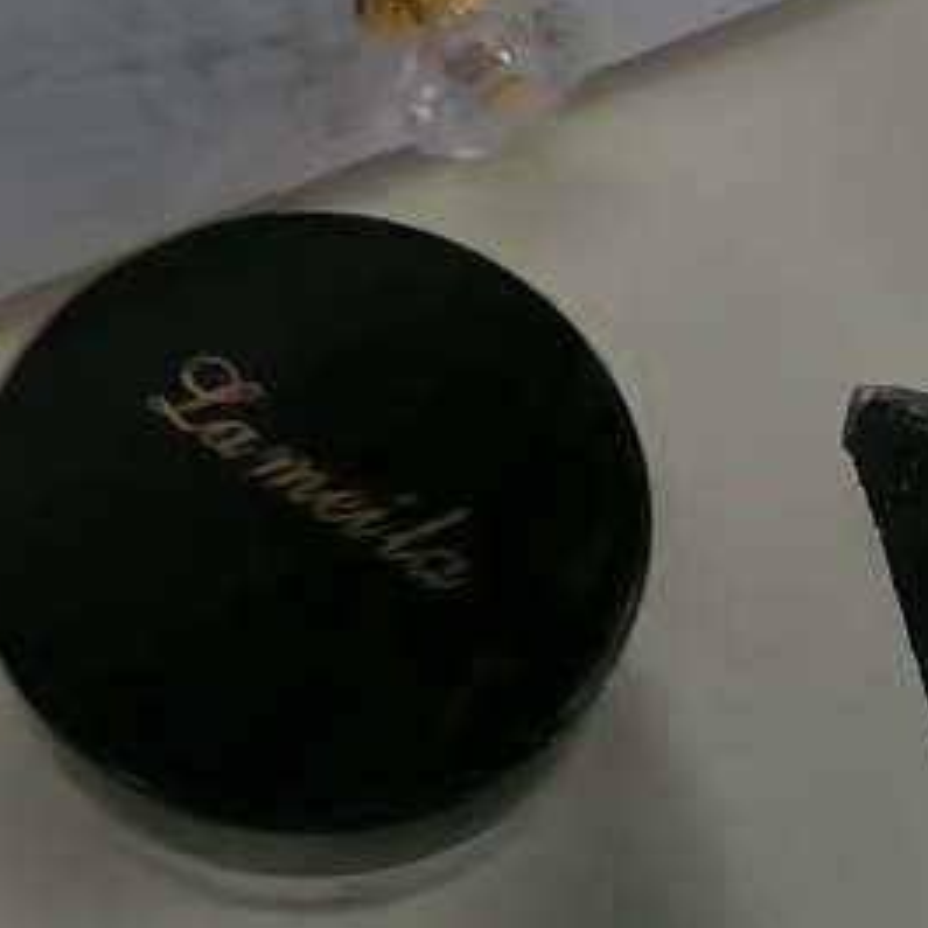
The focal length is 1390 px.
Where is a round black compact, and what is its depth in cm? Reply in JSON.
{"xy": [313, 506], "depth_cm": 10.3}
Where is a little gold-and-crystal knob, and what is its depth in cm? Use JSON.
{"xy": [499, 64], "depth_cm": 13.3}
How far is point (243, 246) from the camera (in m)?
0.11
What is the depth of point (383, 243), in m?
0.11
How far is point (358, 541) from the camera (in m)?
0.10
